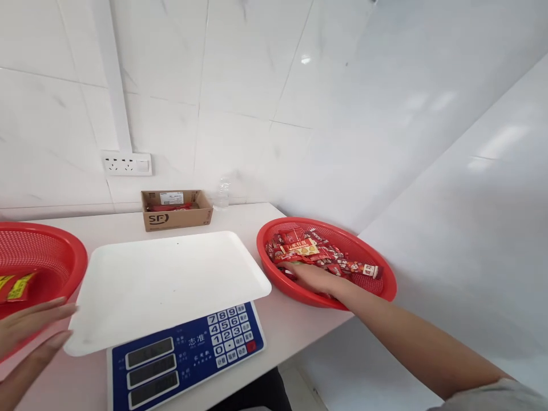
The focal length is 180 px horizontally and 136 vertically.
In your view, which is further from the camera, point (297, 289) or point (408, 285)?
point (408, 285)

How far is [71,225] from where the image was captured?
764 mm

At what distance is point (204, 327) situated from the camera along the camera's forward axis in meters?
0.28

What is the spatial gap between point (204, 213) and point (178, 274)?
0.29m

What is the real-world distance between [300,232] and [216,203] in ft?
1.21

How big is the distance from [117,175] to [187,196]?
0.23m

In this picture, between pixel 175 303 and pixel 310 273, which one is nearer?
pixel 175 303

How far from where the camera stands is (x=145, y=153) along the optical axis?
456 millimetres

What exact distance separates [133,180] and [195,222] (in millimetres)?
259

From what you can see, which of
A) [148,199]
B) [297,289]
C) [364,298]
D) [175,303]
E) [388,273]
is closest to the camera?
[175,303]

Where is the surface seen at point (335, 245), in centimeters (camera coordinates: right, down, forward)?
(19.2, 17.0, 62.4)

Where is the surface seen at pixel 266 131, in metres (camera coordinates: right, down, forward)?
(-0.031, -0.342, 0.634)

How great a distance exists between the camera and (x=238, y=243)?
431mm

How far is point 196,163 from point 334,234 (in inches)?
21.78

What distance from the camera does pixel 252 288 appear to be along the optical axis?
1.086ft

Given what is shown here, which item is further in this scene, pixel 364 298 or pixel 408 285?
pixel 408 285

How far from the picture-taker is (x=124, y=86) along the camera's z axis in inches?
13.68

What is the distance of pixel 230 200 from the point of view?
738 millimetres

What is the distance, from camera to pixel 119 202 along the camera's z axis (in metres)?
0.52

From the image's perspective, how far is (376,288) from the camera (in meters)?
0.48

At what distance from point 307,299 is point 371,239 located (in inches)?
12.22

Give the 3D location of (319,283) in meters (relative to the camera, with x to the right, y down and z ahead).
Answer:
(0.087, 0.206, 0.378)

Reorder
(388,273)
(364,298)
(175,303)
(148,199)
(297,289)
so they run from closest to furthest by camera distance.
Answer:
(175,303)
(364,298)
(297,289)
(388,273)
(148,199)
